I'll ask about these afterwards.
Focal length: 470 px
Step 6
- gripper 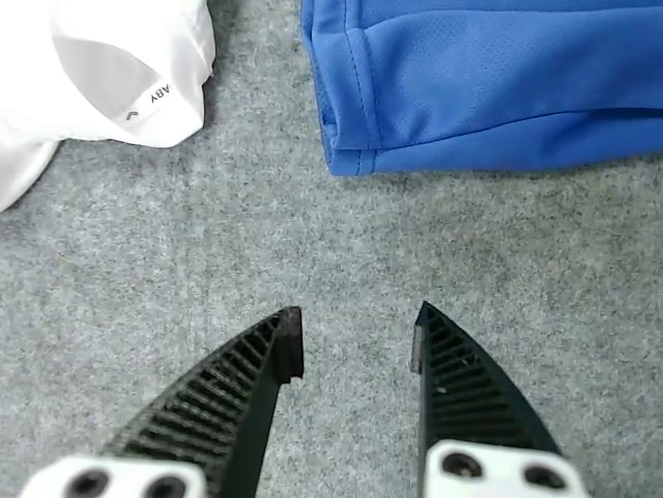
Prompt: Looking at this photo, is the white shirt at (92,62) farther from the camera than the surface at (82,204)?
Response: No.

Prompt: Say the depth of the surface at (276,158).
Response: 195 mm.

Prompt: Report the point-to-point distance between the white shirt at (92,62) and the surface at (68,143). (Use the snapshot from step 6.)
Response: 45 mm.

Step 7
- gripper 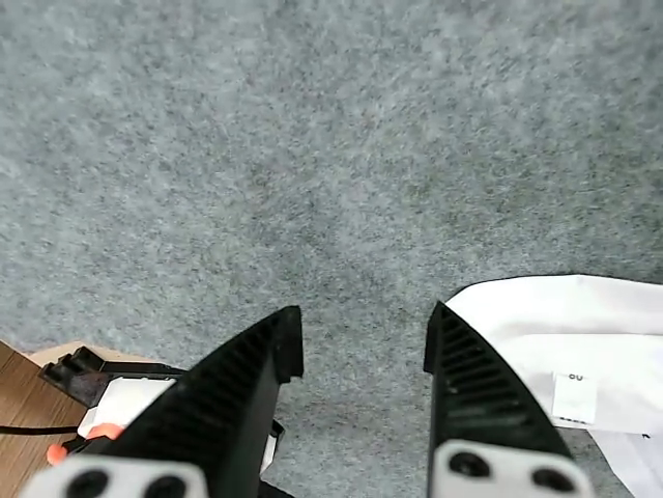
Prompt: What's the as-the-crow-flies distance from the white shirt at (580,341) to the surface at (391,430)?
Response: 115 mm.

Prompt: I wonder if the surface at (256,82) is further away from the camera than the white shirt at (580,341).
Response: No.

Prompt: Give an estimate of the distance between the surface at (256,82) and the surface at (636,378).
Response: 185 mm.

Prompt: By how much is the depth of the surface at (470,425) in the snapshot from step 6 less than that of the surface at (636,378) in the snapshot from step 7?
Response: 107 mm.

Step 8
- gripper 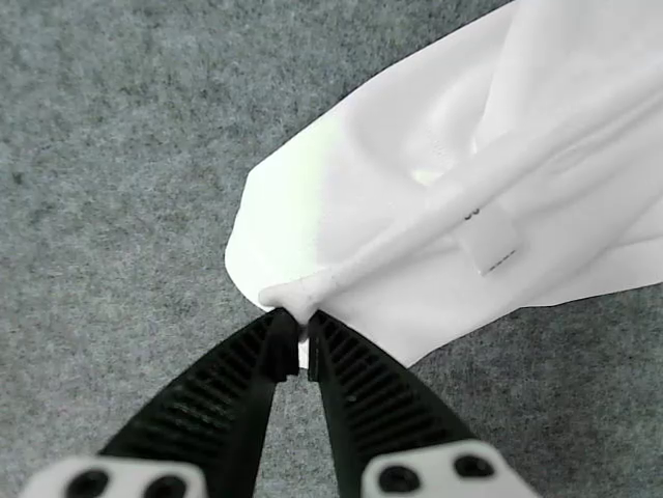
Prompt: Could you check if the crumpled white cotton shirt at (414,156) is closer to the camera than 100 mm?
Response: No.

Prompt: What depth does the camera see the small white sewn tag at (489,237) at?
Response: 150 mm.

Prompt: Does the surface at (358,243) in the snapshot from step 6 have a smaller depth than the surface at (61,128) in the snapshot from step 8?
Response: No.

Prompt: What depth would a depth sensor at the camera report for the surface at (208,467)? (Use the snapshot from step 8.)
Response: 75 mm.

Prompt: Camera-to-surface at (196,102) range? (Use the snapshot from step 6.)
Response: 187 mm.

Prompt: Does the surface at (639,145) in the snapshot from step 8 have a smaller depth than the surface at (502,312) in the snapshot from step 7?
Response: Yes.

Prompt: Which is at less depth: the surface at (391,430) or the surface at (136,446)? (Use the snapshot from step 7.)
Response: The surface at (136,446).

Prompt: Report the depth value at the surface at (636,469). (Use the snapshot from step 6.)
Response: 181 mm.

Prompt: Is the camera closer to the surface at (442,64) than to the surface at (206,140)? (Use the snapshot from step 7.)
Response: Yes.

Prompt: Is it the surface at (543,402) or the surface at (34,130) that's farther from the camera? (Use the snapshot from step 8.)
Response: The surface at (543,402).

